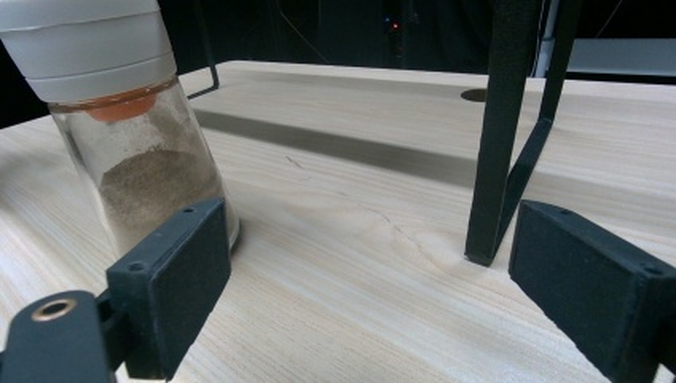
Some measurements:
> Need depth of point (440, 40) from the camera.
208.8 cm.
